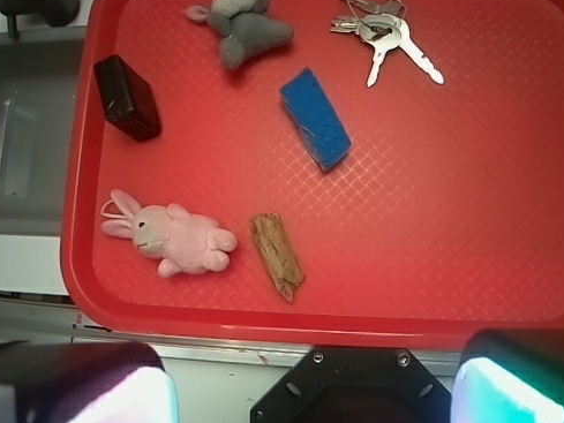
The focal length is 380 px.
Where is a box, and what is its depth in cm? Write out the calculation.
Location: (127, 98)
Edge pixels: (113, 55), (140, 141)
Apparent size = √((140 − 113)² + (141 − 55)²) = 90 px
True size ≈ 6.3 cm
Depth = focal length × true size ÷ apparent size = 380 × 6.3 ÷ 90 = 26.6 cm
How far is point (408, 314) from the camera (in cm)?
27.9
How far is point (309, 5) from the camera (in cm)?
30.2
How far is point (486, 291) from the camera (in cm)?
27.9
